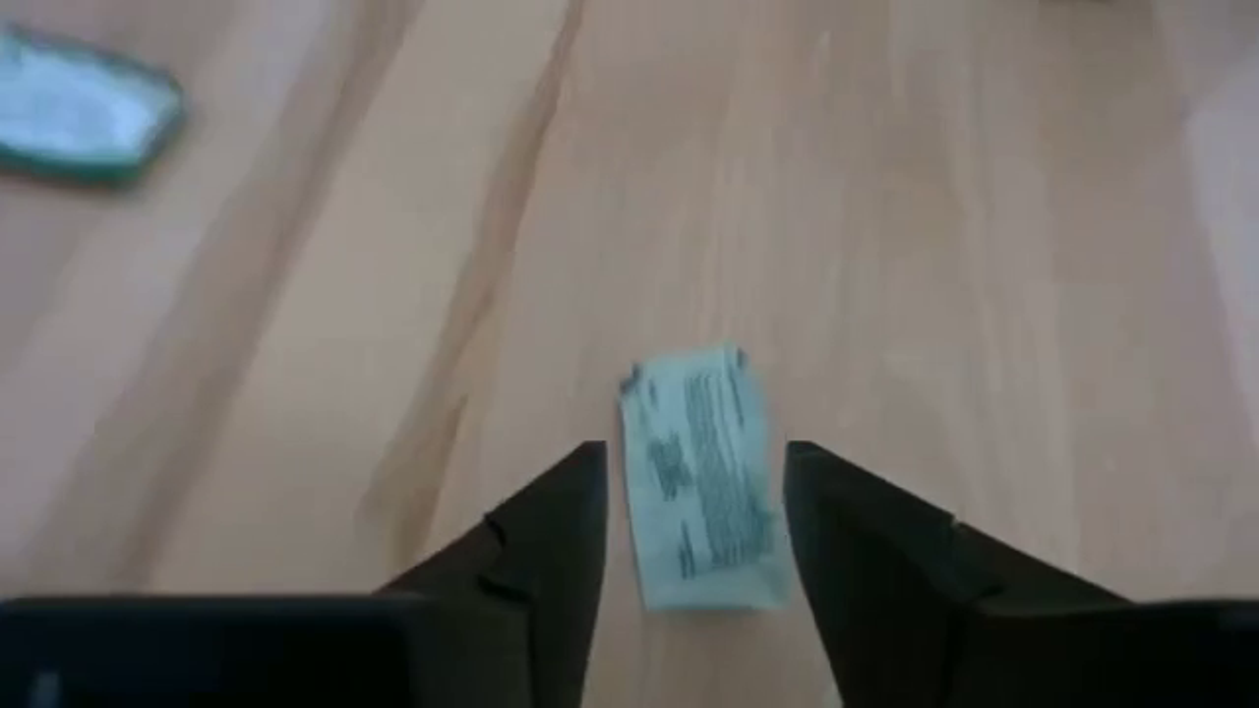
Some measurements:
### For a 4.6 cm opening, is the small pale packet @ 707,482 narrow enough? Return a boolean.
true

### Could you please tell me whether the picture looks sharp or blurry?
The picture looks rather soft and blurry.

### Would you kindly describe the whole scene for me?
A dark gripper reaches in from the bottom edge over a light wooden surface with visible grain. A pale, flat item with dark printed markings lies near the gripper's tips. Part of a whitish object with a green edge shows in the upper left corner.

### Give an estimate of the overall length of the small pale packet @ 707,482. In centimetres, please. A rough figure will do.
approx. 6 cm

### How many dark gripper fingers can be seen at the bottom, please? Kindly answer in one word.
Two

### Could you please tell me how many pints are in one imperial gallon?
Eight pints

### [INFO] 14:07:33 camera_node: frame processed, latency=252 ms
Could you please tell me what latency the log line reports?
The log line reports a latency of 252 ms.

